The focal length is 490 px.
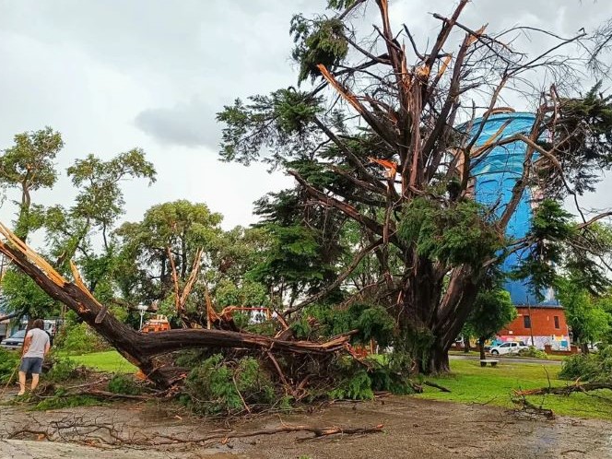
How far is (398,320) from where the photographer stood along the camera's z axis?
13522 millimetres

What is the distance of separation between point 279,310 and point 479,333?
32.0 ft

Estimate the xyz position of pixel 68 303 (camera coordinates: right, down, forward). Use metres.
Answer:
(-3.57, 1.12, 7.45)

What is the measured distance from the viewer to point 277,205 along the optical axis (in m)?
16.1

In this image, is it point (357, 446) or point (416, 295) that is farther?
point (416, 295)

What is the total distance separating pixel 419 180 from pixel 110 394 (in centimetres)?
1019

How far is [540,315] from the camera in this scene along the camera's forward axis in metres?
47.0

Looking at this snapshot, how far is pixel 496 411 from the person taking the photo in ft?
27.9

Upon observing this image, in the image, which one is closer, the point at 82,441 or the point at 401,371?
the point at 82,441

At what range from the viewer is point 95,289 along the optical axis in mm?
23462

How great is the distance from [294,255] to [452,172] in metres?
5.60

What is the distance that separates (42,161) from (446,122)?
20.4m

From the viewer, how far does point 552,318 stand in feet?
156

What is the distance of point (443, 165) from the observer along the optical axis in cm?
1679

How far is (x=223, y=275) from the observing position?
37054 millimetres

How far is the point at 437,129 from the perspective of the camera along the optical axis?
14595mm

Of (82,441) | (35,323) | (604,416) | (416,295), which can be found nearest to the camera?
(82,441)

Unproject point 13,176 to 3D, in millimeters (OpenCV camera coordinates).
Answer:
(-14549, -2637, 24709)

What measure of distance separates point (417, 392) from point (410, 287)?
13.6ft

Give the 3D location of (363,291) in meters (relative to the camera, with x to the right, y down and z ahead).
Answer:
(1.70, 1.83, 14.35)

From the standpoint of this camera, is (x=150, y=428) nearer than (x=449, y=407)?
Yes

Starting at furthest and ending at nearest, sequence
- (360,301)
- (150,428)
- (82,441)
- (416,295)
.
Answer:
(416,295), (360,301), (150,428), (82,441)

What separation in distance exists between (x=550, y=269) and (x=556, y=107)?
4.63m
